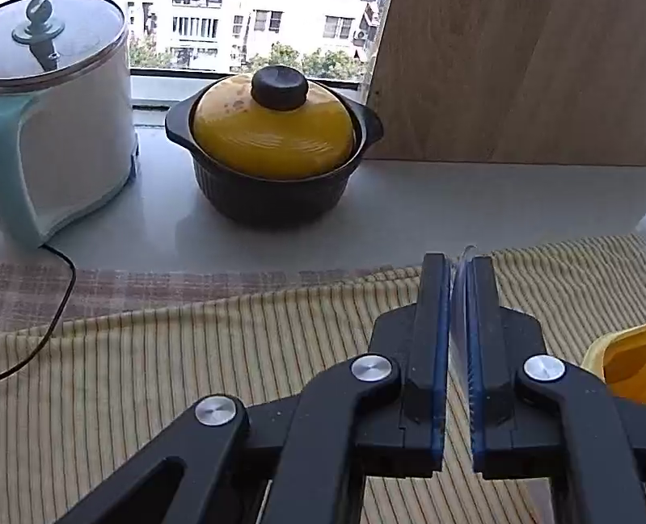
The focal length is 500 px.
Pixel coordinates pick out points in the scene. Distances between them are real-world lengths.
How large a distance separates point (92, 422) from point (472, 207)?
1.378 ft

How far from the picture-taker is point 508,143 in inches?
21.58

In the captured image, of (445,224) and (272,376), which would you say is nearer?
(272,376)

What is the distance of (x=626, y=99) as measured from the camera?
0.525 m

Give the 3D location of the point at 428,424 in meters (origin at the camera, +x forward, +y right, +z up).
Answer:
(0.076, 0.015, -0.027)

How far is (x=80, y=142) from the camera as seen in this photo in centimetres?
35.8

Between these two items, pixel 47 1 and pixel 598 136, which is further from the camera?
pixel 598 136

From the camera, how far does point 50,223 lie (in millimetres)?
373

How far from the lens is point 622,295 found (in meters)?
0.439

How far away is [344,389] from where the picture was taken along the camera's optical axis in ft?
0.265

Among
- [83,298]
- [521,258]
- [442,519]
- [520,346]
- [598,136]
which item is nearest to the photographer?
[520,346]

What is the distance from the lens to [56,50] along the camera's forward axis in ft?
1.066

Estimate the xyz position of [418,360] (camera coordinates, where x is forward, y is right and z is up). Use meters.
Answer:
(0.086, 0.016, -0.018)

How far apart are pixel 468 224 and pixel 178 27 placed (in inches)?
14.93

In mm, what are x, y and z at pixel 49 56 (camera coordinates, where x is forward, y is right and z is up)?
(316, -218, 134)

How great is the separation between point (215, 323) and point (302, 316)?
0.069 metres

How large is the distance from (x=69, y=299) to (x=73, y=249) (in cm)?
5.1

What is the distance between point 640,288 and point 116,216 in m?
0.520

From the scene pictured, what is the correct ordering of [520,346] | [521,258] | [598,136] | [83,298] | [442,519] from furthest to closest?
[598,136] > [521,258] > [83,298] > [442,519] > [520,346]

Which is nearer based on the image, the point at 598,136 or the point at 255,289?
the point at 255,289

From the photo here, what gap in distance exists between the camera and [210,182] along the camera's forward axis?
41.5 centimetres

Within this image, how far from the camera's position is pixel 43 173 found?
33.8cm

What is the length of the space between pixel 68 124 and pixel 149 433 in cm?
22.5
